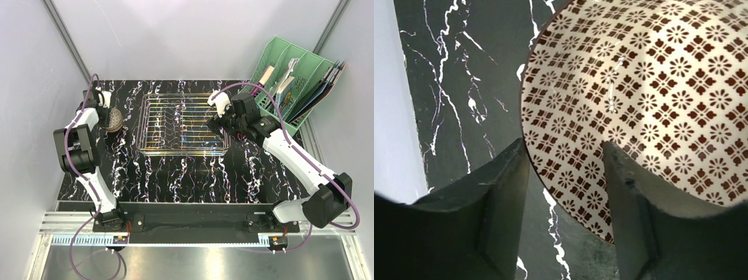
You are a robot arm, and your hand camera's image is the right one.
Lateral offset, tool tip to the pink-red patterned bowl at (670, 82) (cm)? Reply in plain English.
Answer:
The left-right offset of the pink-red patterned bowl at (670, 82) with respect to the end effector is 5.1 centimeters right.
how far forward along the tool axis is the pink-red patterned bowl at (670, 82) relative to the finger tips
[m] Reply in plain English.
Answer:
Moving straight along its axis, the tool tip reaches the level of the pink-red patterned bowl at (670, 82) after 0.024 meters.
